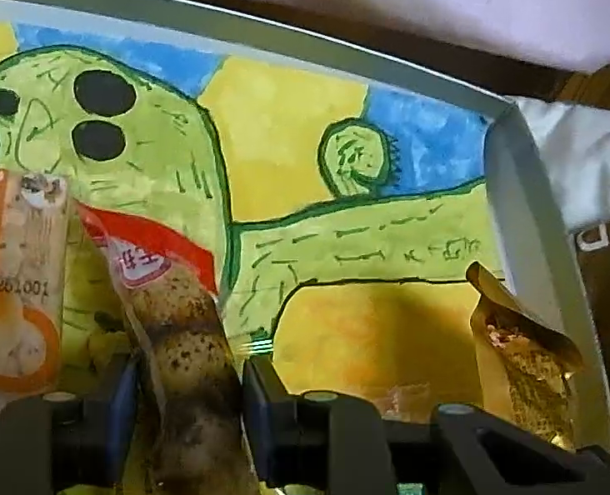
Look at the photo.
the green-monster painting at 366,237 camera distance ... 0.244 meters
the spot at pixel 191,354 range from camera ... 0.142 meters
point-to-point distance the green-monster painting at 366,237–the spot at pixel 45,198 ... 0.127 meters
